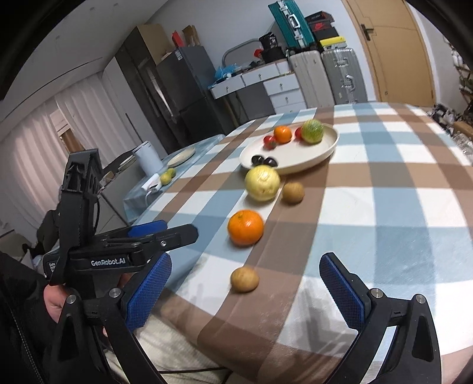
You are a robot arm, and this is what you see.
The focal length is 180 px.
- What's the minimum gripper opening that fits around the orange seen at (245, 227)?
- 40 millimeters
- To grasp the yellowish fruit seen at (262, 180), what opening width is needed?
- 47 millimeters
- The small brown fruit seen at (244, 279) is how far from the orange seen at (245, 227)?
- 58 millimeters
